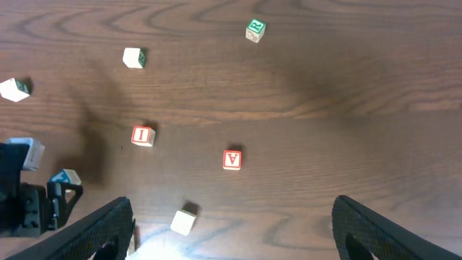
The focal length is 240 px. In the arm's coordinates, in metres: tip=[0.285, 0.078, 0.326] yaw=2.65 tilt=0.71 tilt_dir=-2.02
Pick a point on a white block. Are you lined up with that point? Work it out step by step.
White block: pixel (185, 217)
Spot straight below the gripper: (235, 201)
Error right in the image ~ -0.083 m
Error up in the image ~ -0.025 m
Image right, in the arm's axes = (cos(yaw), sin(yaw)) = (cos(2.65), sin(2.65)) = (-0.882, 0.472)
Image up, in the arm's axes = (-sin(yaw), cos(yaw)) = (-0.472, -0.882)
Move = error right * image right + error up * image up = -0.083 * (-0.882, 0.472) + (-0.025) * (-0.472, -0.882) = (0.085, -0.017) m
Target = tip + move = (0.285, 0.078) + (0.085, -0.017) = (0.370, 0.061) m
Length of the move = sqrt(0.085**2 + (-0.017)**2) = 0.087 m
Lined up (within 0.02 m)? 0.087 >= 0.02, so no
